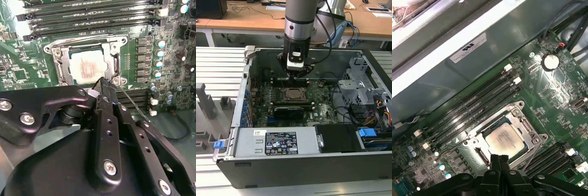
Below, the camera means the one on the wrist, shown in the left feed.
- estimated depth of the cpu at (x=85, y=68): 0.205 m.
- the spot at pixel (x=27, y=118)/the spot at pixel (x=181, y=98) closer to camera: The spot at pixel (x=27, y=118).
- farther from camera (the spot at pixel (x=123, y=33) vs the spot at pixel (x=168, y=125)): The spot at pixel (x=168, y=125).
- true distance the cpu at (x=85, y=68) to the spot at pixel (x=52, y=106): 0.123 m.
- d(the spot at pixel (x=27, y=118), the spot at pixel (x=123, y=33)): 0.163 m.
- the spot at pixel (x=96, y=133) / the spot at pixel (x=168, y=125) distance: 0.190 m.
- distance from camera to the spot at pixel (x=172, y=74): 0.226 m.
